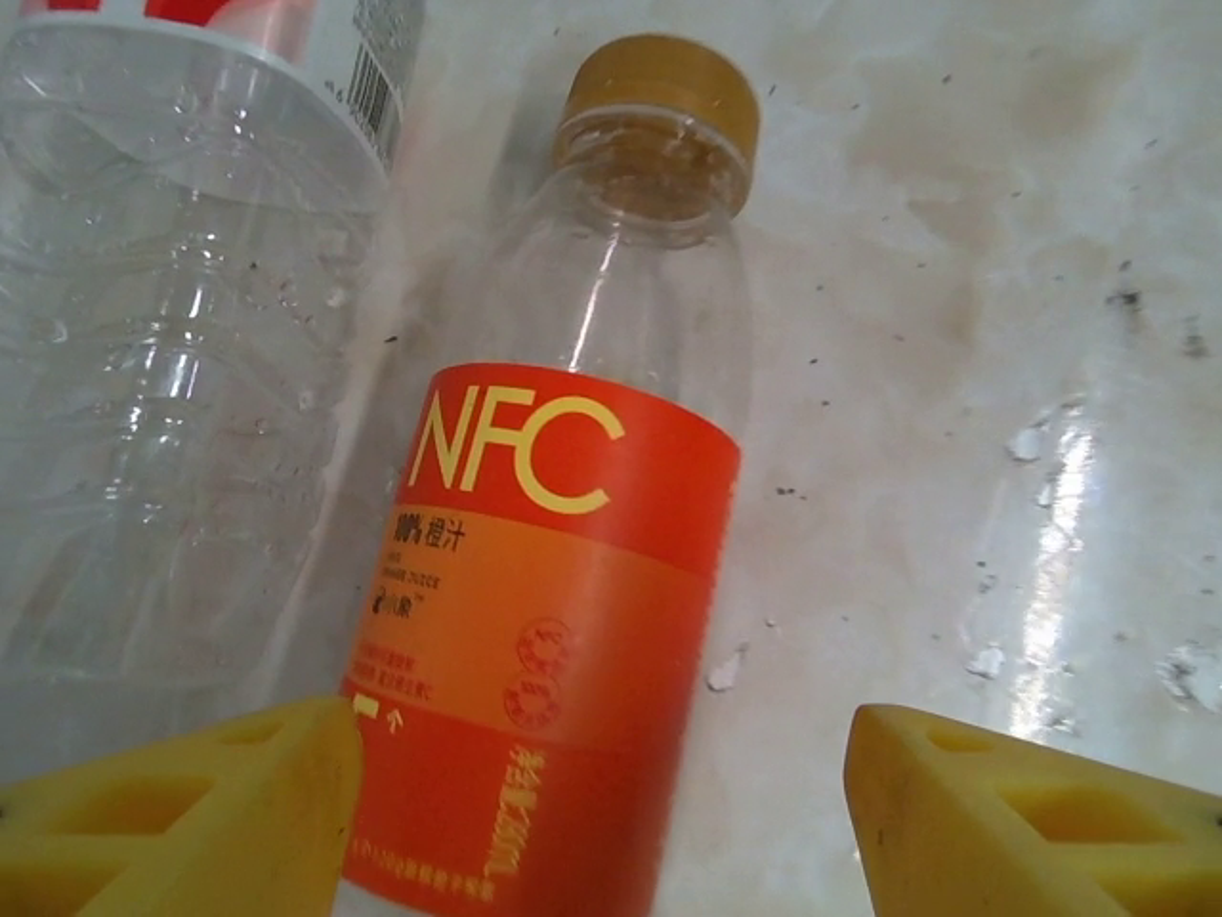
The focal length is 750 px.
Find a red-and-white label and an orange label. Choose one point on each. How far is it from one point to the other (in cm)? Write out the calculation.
Red-and-white label: pixel (350, 48), depth ≈ 14.0 cm
Orange label: pixel (520, 679), depth ≈ 10.4 cm
Offset in the image plane ≈ 11.4 cm
Depth offset = 14.0 - 10.4 = 3.6 cm
Distance = √(offset in the image plane² + depth offset²) = √(11.4² + 3.6²) = 12.0 cm
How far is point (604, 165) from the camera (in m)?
0.14
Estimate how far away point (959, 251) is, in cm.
16.9
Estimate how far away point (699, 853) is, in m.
0.15
